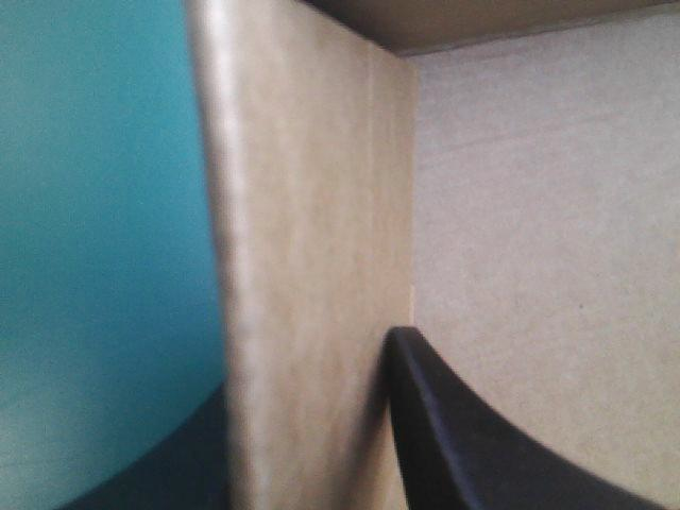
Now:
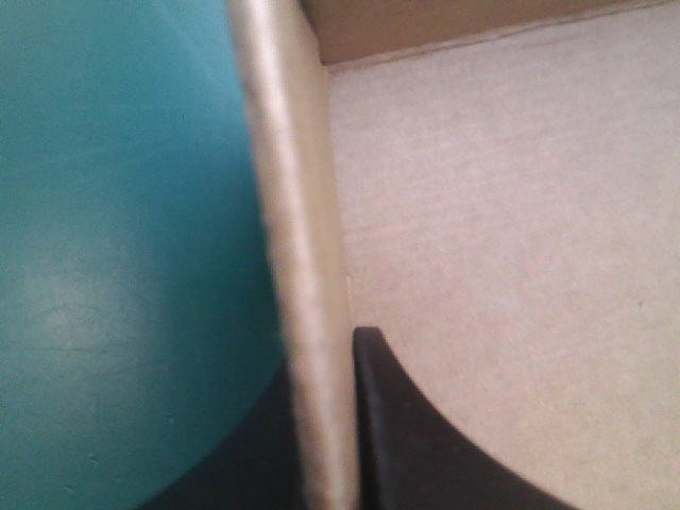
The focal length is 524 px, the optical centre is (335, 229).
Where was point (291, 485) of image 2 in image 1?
on the gripper
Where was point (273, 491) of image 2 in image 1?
on the gripper
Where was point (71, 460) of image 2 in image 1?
out of view
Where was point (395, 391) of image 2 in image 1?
on the gripper
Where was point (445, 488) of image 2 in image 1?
on the gripper
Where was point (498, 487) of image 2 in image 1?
on the gripper
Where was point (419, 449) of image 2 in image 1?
on the gripper
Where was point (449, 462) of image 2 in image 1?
on the gripper
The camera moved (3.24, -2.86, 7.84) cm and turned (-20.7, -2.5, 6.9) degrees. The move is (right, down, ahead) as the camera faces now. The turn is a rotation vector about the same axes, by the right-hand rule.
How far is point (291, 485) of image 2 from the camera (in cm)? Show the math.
Match in image 1: it moves with the camera, so can't triangulate
Depth by eye: about 6.3 cm
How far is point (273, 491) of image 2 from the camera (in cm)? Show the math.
Match in image 1: it moves with the camera, so can't triangulate
Depth by eye: about 6.2 cm
